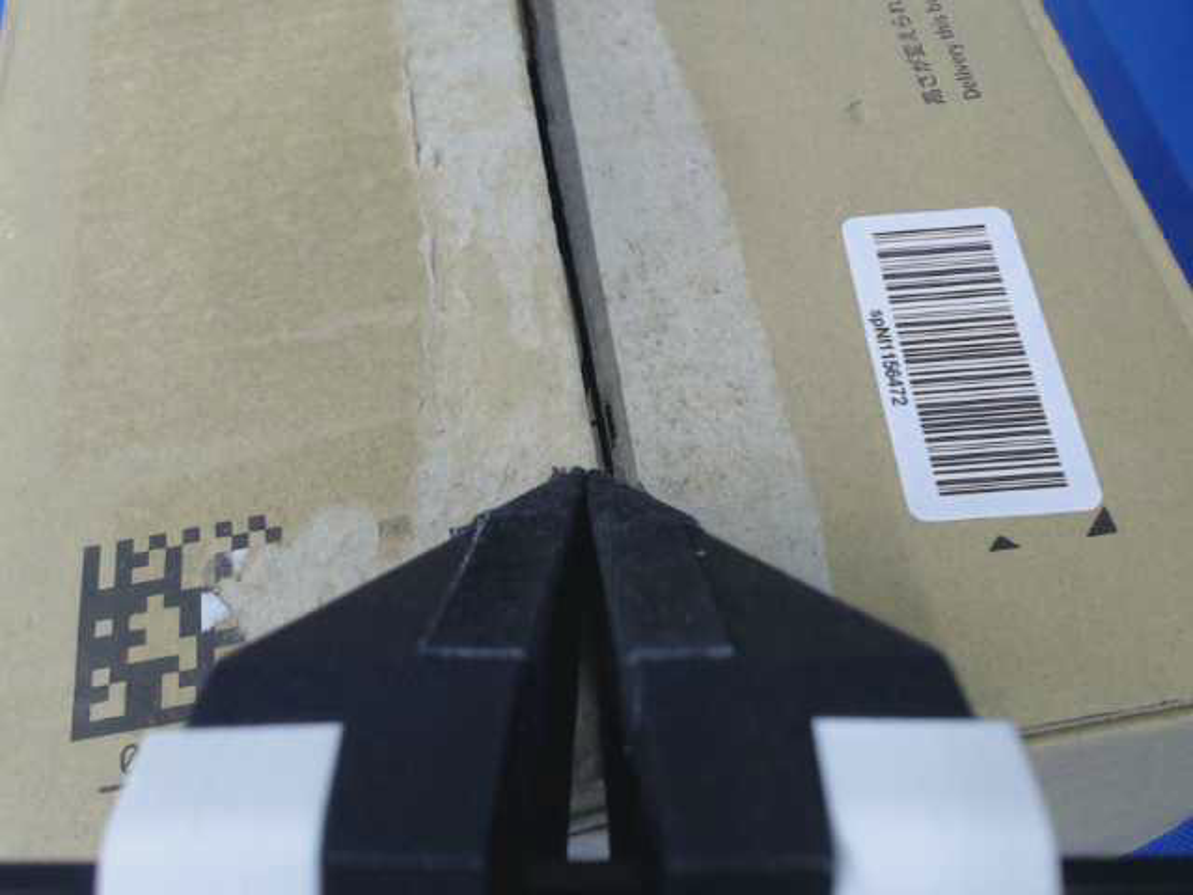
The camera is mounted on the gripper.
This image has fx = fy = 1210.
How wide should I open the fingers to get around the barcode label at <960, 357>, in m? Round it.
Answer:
The estimated width of the barcode label at <960, 357> is 0.03 metres.
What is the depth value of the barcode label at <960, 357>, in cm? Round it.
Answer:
The barcode label at <960, 357> lies at roughly 18 centimetres from the camera.
